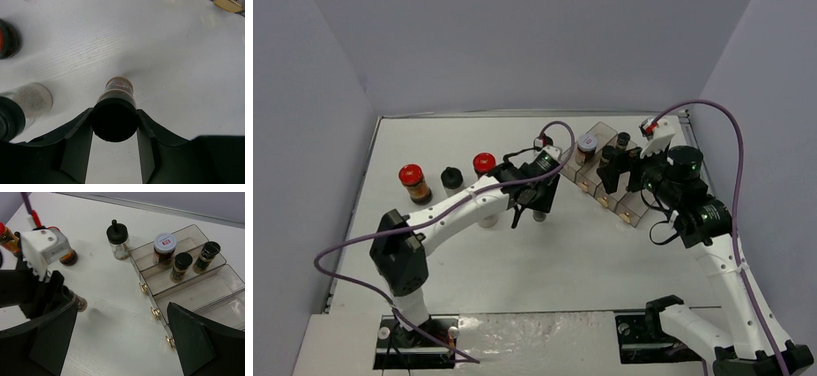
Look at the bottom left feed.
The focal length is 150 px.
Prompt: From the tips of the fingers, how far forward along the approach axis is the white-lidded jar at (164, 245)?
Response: It's 10.3 inches.

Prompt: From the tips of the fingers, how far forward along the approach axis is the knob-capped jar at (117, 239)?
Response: It's 11.6 inches.

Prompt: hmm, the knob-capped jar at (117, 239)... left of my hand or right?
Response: Left for the knob-capped jar at (117, 239).

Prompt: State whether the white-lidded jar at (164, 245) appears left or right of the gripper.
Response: For the white-lidded jar at (164, 245), it's right.

